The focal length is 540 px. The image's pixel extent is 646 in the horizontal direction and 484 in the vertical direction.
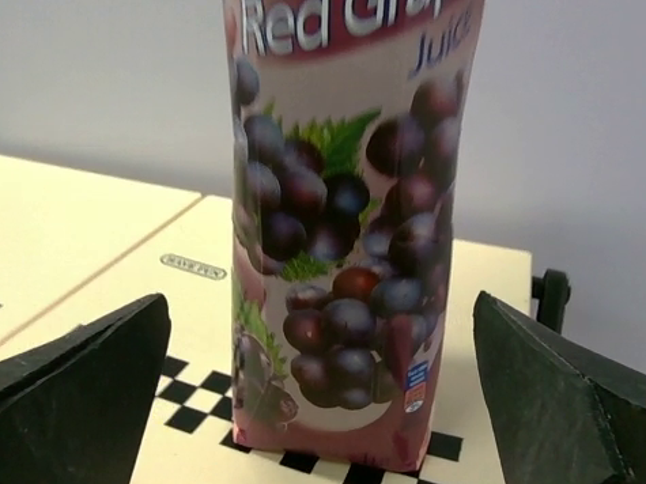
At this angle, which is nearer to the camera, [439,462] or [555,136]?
[439,462]

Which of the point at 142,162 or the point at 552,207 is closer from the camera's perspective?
the point at 552,207

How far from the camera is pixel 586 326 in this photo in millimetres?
347

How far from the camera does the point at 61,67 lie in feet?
1.30

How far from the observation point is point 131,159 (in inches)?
16.33

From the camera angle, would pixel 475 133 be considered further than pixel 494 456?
Yes

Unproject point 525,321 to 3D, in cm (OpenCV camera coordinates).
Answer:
(4.5, 1.8, 11.8)

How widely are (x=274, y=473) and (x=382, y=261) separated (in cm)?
9.3

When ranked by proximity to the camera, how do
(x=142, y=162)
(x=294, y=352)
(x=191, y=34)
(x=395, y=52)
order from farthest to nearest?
(x=142, y=162) > (x=191, y=34) > (x=294, y=352) > (x=395, y=52)

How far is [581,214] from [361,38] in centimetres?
25.8

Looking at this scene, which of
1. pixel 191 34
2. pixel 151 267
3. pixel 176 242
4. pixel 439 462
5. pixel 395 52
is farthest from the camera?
pixel 191 34

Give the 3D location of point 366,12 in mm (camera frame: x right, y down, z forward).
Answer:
(9, -49, 113)

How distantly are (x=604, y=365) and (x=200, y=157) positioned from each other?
34.2cm

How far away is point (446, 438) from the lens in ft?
0.66

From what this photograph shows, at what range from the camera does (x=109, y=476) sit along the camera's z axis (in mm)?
115

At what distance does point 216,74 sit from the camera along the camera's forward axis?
362 mm

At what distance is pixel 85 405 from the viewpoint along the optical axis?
104 mm

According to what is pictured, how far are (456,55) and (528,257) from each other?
0.23 metres

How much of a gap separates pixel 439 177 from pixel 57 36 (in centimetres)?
35.7

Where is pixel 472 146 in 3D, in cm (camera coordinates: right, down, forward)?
(9.3, -6.0, 33.1)

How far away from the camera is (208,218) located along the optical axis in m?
0.36

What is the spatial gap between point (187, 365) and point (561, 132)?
0.796 ft

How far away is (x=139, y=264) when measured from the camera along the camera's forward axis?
0.30m
